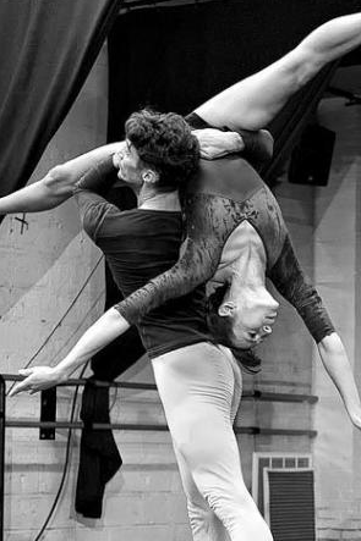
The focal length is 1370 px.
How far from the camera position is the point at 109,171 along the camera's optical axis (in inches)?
137

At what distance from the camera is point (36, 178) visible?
7.93 m

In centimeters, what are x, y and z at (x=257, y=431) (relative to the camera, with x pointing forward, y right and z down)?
(949, 54, 112)

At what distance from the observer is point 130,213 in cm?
341

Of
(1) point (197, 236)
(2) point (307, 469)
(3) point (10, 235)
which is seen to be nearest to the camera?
(1) point (197, 236)

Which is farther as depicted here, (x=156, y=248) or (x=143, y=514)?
(x=143, y=514)

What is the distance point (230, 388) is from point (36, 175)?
4.66 metres

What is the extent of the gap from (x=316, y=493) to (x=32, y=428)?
2.81 m

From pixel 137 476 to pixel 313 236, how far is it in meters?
2.54

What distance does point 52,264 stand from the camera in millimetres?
8036

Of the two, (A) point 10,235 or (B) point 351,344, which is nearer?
(A) point 10,235

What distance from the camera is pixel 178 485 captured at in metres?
8.80

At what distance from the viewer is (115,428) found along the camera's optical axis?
323 inches

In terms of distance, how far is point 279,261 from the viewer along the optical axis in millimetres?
3470

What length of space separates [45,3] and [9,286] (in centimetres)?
237

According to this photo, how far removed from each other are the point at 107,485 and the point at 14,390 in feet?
16.7

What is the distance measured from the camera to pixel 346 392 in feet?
11.0

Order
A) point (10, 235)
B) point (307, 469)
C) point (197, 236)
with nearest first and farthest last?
point (197, 236)
point (10, 235)
point (307, 469)

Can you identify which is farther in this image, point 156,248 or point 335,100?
point 335,100

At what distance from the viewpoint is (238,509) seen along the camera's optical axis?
328 centimetres

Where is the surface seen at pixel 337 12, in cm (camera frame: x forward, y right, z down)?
(672, 77, -127)

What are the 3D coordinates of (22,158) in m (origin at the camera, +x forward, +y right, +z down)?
(5.76, -0.66, -0.47)

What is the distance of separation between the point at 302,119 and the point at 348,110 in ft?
11.0
